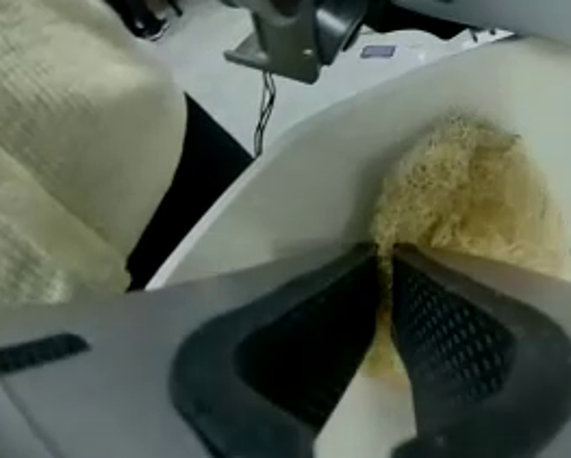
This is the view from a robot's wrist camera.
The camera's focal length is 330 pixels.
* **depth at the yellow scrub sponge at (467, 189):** 0.115 m.
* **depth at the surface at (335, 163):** 0.104 m.
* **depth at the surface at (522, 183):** 0.110 m.
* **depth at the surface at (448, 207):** 0.118 m.
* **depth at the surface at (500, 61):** 0.080 m.
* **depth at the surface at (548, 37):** 0.059 m.
